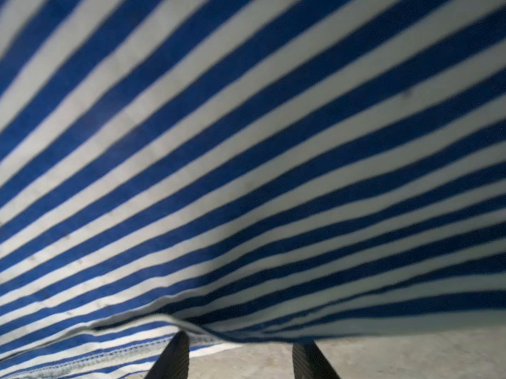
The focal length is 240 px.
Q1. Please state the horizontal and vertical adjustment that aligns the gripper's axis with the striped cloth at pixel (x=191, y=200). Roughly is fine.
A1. 1 in left and 2 in up to line up with the striped cloth.

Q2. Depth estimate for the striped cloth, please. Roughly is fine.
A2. The depth is 3 in.

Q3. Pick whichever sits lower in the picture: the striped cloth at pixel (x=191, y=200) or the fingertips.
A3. In the picture, the fingertips appear lower than the striped cloth at pixel (x=191, y=200).

